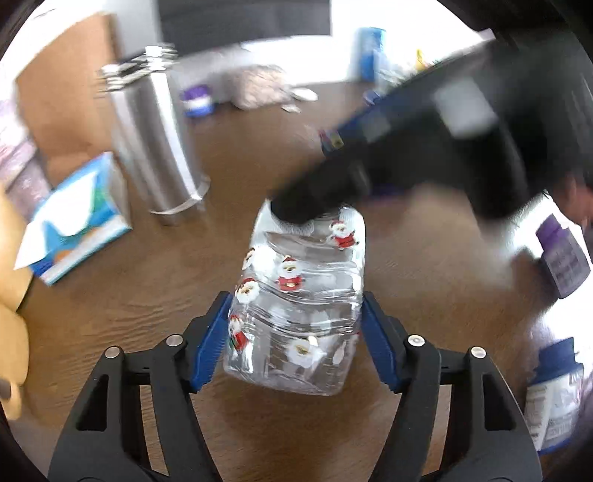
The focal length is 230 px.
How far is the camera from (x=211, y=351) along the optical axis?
0.078 metres

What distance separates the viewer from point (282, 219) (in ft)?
0.261

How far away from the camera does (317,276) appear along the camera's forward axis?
0.099m

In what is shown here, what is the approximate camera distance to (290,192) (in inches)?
2.83

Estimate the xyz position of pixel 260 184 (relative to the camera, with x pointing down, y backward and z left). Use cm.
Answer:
(-5.4, -21.5, 3.5)

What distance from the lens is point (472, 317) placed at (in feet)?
0.441

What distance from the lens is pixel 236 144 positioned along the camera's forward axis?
10.28 inches

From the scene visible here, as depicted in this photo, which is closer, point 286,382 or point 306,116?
point 286,382

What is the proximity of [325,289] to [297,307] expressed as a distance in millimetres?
14

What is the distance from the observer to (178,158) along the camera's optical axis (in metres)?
0.151

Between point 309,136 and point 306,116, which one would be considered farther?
point 306,116

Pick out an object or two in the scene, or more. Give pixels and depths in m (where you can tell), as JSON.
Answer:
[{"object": "clear plastic cup", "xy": [300, 297]}, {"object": "brown table", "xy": [128, 334], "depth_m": 0.125}, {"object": "tissue box", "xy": [80, 222]}]

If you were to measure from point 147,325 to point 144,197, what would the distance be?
0.338 ft

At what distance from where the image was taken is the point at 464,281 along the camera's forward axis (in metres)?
0.153

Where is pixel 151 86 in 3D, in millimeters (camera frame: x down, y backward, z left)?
(-97, -98, 91)

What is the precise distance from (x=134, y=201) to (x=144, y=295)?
12.1cm

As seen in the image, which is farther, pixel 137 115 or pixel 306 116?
pixel 306 116

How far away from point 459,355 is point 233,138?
0.310m
